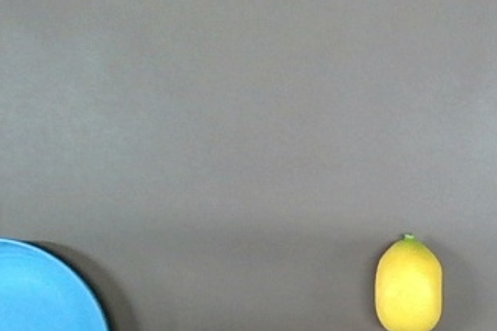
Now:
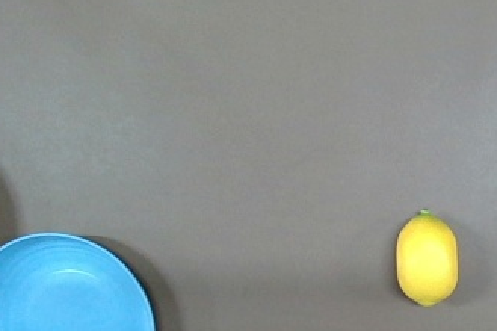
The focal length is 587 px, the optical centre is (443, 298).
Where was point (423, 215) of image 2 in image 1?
[407, 240]
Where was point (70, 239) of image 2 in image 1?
[17, 245]
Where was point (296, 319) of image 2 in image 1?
out of view
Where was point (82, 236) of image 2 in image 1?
[31, 242]
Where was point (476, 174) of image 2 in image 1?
[468, 196]
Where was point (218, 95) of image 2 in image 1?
[187, 95]
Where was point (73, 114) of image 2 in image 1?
[26, 106]
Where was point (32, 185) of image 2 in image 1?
out of view
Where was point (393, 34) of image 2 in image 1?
[383, 35]
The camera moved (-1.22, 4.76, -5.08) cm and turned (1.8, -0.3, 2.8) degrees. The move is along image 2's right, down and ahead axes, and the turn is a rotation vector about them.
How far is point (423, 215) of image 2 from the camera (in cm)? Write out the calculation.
In image 1: (407, 240)
Lens distortion: small
With the camera's turn undone = (407, 240) rotated by (-1.8, 0.3, -2.8) degrees = (408, 260)
Parallax in y = 260 − 215 = 45 px
Pixels from centre = 260 − 298 = -38 px
Depth = (focal length × move down − pixels from centre × move ahead) / parallax = (587 × 4.76 − (-38) × (-5.08)) / 45 = (2794.12 − 193.04) / 45 = 2601.08 / 45 = 57.8 cm
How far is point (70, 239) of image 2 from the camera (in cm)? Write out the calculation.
In image 1: (17, 245)
Lens distortion: too large to triangulate
Estimated depth ≈ 58.8 cm
